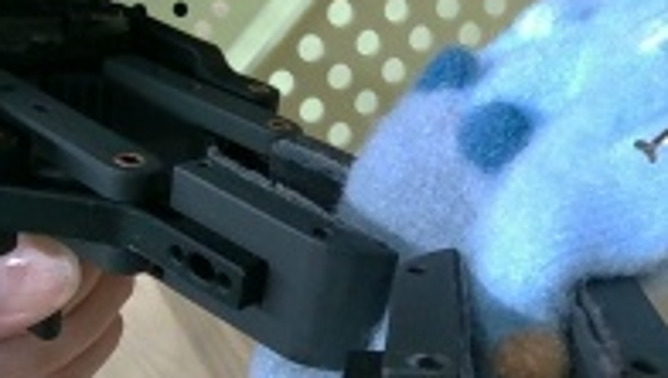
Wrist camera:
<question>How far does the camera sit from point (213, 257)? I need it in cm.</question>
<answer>That's 12.5 cm.</answer>
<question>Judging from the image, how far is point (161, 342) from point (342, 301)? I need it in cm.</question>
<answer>About 25.7 cm, straight-line.</answer>
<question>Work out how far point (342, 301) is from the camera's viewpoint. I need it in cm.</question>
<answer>Estimated at 11.9 cm.</answer>
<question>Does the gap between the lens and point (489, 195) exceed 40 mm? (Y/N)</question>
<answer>Y.</answer>
